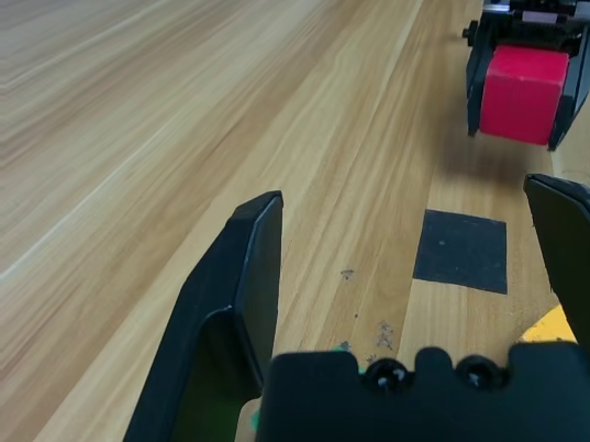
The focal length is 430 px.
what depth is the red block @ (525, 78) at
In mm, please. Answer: 227 millimeters
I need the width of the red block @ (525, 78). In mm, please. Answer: 38 millimeters
